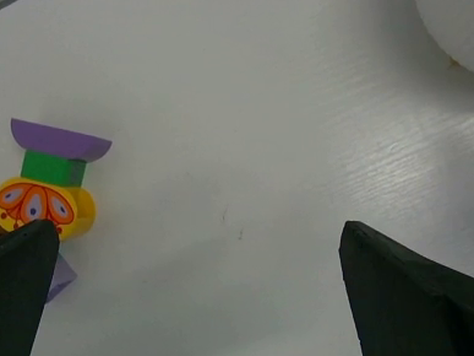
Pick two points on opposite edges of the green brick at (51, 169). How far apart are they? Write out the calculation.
Actual size ≈ 4.0 cm
Opposite edges: (23, 164), (82, 175)
Size in pixels = √((82 - 23)² + (175 - 164)²) = 60 px
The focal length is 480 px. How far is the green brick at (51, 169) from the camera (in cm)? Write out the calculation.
Distance = focal length · actual size / size in pixels = 480 · 4.0 / 60 = 32.0 cm
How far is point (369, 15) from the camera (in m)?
0.322
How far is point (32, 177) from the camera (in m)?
0.325
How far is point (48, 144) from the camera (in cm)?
32.4
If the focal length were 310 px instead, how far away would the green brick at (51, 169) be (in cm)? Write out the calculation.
Distance = focal length · actual size / size in pixels = 310 · 4.0 / 60 = 20.7 cm
